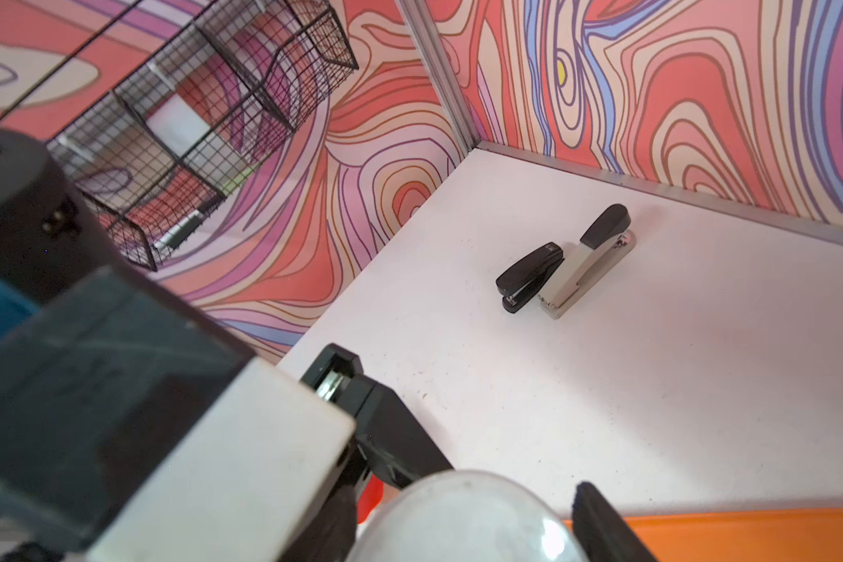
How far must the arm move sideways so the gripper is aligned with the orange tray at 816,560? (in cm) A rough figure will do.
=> 26 centimeters right
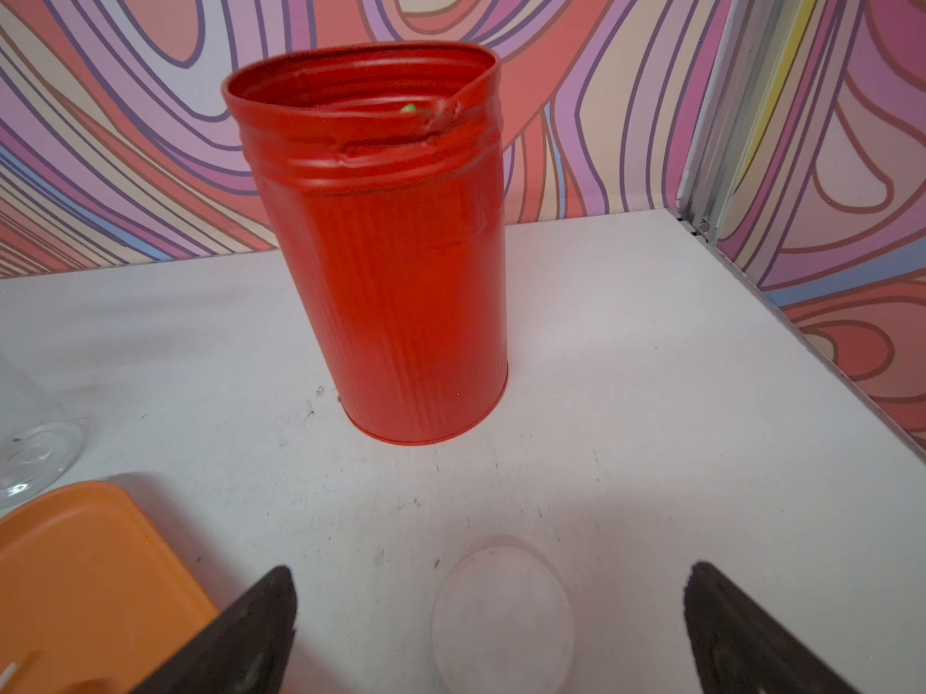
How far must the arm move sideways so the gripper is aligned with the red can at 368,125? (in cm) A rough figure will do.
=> 4 centimeters left
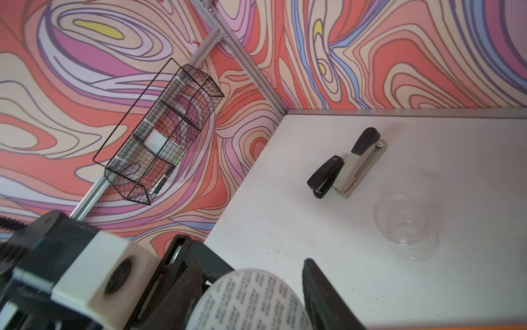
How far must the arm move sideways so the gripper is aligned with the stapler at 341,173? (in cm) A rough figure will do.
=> 19 centimeters right
